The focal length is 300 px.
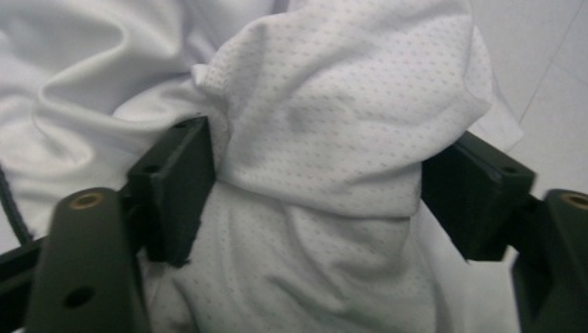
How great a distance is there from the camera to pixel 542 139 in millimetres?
148

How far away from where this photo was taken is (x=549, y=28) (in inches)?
6.52

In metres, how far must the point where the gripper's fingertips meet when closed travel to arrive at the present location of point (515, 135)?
0.111

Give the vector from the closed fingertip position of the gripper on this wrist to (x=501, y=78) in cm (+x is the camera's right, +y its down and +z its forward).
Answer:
(10.1, -4.1, 4.5)

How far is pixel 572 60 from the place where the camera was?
163 millimetres

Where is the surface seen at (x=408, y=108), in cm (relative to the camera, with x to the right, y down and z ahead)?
(2.8, -1.4, 7.3)

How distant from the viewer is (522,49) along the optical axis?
15.9 centimetres

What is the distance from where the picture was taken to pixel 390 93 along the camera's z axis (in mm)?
73

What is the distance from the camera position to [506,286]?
127 mm

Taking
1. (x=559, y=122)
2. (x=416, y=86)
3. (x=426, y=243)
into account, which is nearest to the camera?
(x=416, y=86)

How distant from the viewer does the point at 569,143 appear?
149mm

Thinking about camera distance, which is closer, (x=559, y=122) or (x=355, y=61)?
(x=355, y=61)

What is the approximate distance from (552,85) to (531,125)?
29mm

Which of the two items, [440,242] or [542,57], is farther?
[542,57]

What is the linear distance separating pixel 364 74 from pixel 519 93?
0.126 m

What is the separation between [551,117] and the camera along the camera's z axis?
5.97 inches

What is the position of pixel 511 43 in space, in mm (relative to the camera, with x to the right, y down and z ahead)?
(116, -66, 159)

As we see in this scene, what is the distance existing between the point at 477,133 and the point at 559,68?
0.226ft

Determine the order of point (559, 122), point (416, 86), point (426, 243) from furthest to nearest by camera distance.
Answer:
point (559, 122)
point (426, 243)
point (416, 86)

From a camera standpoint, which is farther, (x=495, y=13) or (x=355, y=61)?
(x=495, y=13)

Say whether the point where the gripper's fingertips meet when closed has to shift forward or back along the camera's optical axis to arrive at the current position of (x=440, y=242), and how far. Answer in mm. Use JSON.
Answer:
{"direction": "forward", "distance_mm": 20}

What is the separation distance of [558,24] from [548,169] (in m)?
0.088

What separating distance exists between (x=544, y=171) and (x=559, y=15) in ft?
0.314

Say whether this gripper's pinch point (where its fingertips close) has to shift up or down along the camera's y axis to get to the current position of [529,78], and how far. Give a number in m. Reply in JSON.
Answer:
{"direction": "up", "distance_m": 0.041}

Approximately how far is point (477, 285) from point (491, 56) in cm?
11.4

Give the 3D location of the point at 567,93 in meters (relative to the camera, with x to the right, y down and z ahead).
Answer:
(0.143, -0.038, 0.157)

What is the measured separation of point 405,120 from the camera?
0.073 metres
